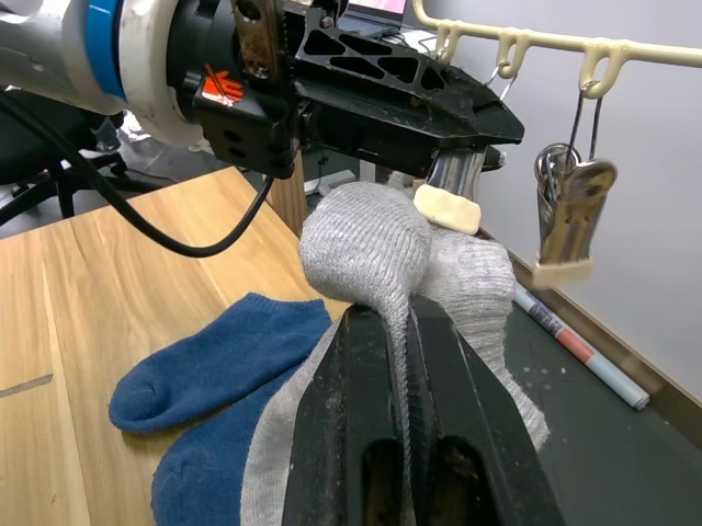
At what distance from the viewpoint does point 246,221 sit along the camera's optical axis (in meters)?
0.231

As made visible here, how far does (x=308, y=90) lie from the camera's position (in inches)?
4.92

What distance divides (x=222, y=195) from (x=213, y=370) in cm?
27.1

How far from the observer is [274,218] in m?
0.495

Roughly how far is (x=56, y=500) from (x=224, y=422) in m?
0.112

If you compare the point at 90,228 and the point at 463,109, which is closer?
the point at 463,109

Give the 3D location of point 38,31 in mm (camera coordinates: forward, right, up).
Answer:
(131, -97, 71)

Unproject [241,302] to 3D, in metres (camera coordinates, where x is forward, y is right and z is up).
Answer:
(0.385, -0.098, -0.038)

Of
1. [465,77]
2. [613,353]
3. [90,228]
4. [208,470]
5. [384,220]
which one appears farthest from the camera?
[613,353]

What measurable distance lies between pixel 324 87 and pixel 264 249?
342 millimetres

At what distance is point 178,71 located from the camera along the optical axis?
13.3cm

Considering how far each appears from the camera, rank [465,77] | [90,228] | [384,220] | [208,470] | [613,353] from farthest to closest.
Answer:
[613,353] > [90,228] > [208,470] > [465,77] > [384,220]

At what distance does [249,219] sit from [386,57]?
0.131 meters

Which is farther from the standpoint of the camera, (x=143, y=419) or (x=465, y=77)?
(x=143, y=419)

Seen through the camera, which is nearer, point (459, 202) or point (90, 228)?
point (459, 202)

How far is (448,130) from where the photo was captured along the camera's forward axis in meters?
0.125

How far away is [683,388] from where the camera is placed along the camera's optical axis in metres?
0.982

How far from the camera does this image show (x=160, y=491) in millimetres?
261

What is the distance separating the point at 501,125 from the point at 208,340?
299 millimetres

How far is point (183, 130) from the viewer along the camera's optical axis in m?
0.154

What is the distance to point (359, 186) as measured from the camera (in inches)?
4.06

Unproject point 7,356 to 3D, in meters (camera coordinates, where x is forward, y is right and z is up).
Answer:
(0.356, -0.290, -0.081)

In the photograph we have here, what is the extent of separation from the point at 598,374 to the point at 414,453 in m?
1.252
